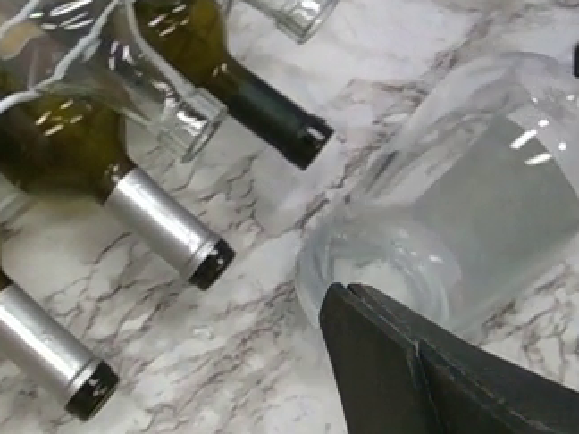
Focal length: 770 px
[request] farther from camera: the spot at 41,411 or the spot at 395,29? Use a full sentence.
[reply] Ranking the spot at 41,411 and the spot at 395,29 by depth, the farther comes out as the spot at 395,29.
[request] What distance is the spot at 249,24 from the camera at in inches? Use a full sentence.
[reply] Measured from the camera, the spot at 249,24 is 20.8 inches away.
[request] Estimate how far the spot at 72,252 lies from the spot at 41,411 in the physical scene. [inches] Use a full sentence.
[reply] The Euclidean distance from the spot at 41,411 to the spot at 72,252 measures 3.5 inches.
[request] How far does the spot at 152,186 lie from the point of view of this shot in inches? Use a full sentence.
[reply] The distance from the camera to the spot at 152,186 is 15.4 inches.
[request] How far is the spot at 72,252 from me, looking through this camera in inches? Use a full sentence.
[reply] The scene depth at the spot at 72,252 is 16.4 inches.
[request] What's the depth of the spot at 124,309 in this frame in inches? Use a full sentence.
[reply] The spot at 124,309 lies at roughly 16.2 inches from the camera.
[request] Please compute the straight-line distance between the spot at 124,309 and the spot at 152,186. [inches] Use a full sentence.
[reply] The spot at 124,309 and the spot at 152,186 sit about 2.8 inches from each other.
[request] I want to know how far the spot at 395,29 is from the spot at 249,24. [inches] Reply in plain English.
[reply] Straight-line distance, the spot at 395,29 to the spot at 249,24: 4.2 inches.
